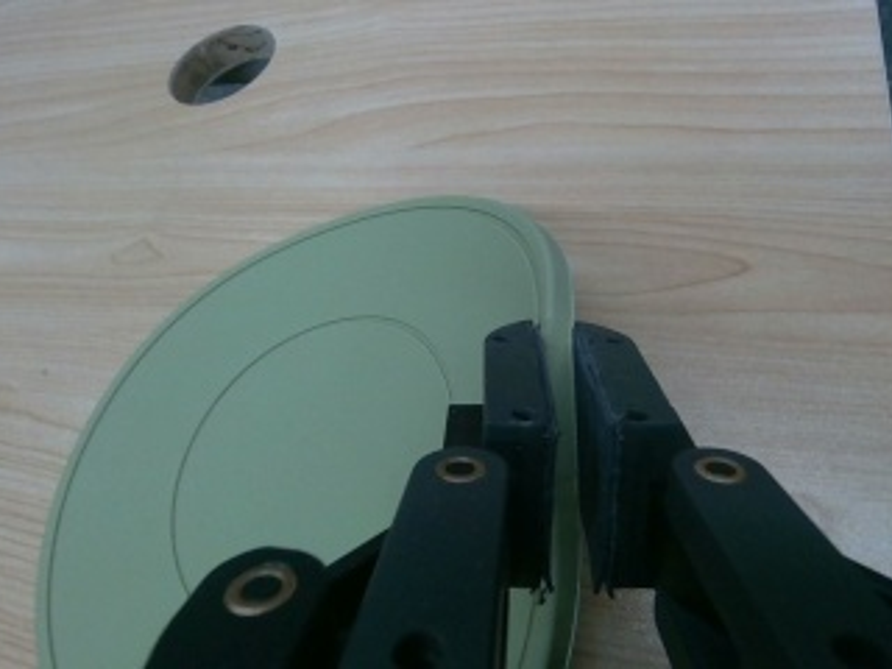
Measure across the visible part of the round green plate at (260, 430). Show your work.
Actual size ≈ 14.9 cm
Edges: (43, 559), (555, 252)
Size in pixels = √((555 - 43)² + (559 - 252)²) = 597 px
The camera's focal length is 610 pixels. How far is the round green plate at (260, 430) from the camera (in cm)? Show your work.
Distance = focal length × actual size / size in pixels = 610 × 14.9 / 597 = 15.2 cm
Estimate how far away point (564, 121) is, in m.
0.20
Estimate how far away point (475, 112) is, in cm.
20.9
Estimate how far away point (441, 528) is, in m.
0.06
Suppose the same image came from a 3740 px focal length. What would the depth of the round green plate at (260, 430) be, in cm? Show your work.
Distance = focal length × actual size / size in pixels = 3740 × 14.9 / 597 = 93.3 cm
